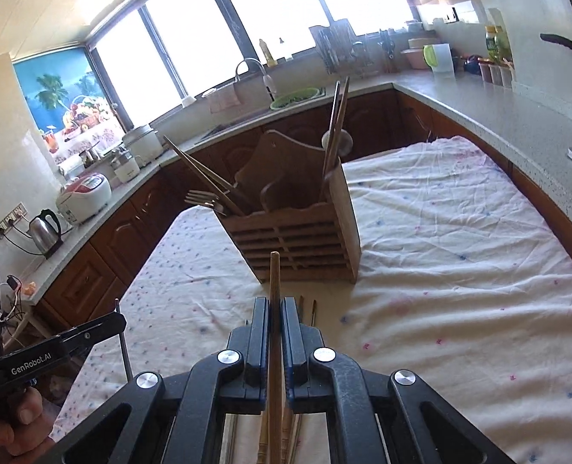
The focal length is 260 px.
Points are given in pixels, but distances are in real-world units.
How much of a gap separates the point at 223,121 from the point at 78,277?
1.452m

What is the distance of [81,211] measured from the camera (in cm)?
106.4

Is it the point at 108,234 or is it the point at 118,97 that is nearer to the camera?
the point at 108,234

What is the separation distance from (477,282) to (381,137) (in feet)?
3.786

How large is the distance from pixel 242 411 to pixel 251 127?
137.7cm

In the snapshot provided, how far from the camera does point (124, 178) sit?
1478 mm

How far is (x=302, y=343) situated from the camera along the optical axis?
81 millimetres

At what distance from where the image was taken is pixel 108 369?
31.6cm

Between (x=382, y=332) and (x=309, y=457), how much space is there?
0.143 meters

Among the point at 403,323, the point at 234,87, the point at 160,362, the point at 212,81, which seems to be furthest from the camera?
the point at 212,81

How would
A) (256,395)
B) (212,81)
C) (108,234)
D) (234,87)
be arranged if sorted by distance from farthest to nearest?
1. (212,81)
2. (234,87)
3. (108,234)
4. (256,395)

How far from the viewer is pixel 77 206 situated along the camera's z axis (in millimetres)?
1041

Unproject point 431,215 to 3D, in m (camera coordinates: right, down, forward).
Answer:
(0.214, -0.025, 0.346)

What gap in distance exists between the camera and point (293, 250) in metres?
0.311

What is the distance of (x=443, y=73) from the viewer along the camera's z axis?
0.868 m

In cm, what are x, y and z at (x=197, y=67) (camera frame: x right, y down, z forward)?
(-69.7, -133.7, 174.7)

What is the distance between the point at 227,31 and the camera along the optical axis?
5.070 ft

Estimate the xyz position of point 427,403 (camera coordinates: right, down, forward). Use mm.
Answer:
(38, 44, 51)

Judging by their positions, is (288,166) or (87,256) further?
(87,256)

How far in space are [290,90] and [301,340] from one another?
180.7 centimetres

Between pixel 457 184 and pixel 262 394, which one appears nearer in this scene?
pixel 262 394

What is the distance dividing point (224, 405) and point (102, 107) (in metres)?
2.625

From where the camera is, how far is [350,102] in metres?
1.148
